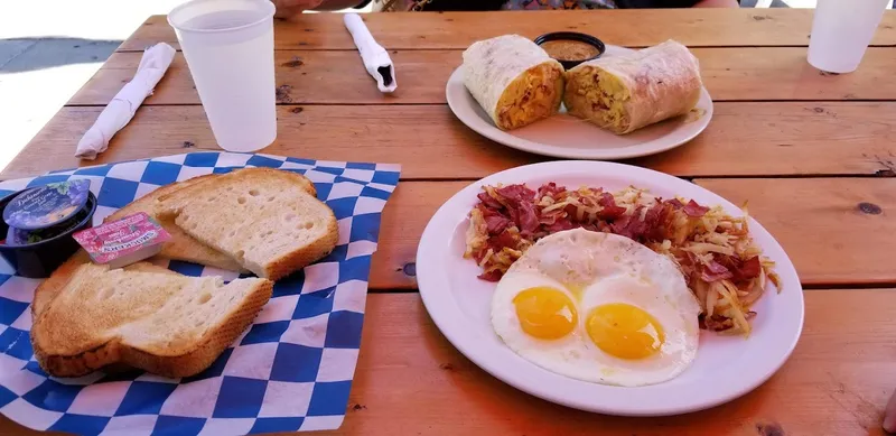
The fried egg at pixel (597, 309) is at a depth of 56.2 centimetres.
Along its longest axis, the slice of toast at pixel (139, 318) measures 15.4 centimetres.
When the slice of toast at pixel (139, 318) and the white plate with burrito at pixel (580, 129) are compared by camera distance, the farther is the white plate with burrito.
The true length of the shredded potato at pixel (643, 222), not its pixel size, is 22.9 centimetres.
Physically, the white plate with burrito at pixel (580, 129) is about 23.4 centimetres in length.
